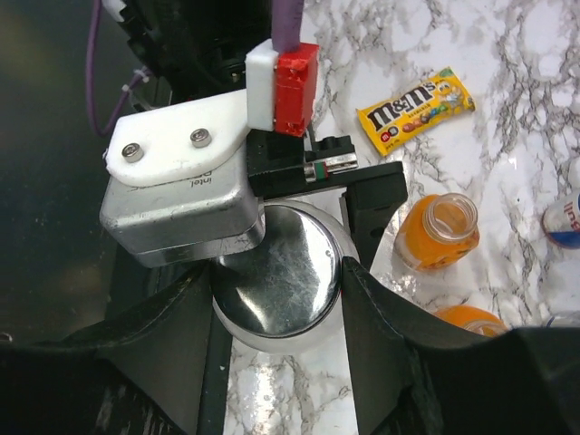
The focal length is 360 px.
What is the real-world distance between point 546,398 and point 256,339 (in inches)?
4.53

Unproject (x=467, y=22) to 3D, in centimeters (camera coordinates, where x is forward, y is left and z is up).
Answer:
(44.6, -22.2, 25.0)

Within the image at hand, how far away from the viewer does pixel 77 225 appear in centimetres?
46.5

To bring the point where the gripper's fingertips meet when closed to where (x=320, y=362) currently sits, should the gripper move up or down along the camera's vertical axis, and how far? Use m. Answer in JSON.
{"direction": "down", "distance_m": 0.129}

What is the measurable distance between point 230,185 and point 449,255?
10.75 inches

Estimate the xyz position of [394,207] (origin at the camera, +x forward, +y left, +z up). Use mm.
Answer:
(157, -45, 5)

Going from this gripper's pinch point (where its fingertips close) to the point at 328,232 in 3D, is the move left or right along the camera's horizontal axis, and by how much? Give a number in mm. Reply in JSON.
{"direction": "right", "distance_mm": 20}

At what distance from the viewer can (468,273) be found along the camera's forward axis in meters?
0.368

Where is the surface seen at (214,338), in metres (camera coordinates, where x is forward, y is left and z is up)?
(0.403, 0.089, -0.135)

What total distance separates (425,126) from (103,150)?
42.3cm

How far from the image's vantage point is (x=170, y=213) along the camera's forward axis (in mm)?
89

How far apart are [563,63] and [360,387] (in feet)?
1.577

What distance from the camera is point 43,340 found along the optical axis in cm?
42.9

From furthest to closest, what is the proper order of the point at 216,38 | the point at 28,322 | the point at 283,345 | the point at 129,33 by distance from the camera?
1. the point at 28,322
2. the point at 129,33
3. the point at 216,38
4. the point at 283,345

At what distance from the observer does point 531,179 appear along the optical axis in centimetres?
38.2

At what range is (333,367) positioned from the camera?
36.7 cm

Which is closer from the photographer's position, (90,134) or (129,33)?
(129,33)

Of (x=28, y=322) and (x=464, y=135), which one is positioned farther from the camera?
(x=28, y=322)

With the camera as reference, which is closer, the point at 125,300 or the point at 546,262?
the point at 546,262

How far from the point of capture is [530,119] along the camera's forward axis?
0.399 metres

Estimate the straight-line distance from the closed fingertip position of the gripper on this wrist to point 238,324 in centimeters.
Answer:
2.9

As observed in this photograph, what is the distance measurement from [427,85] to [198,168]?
38.8cm

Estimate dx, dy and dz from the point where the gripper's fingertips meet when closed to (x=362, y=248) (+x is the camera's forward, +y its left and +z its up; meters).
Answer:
(0.043, -0.044, 0.004)

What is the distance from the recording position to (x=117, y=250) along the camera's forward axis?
0.444 m

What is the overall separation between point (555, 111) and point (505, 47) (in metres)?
0.101

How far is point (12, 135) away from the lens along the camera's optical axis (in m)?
0.528

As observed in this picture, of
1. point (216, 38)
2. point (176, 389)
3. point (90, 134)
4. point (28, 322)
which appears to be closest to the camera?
point (176, 389)
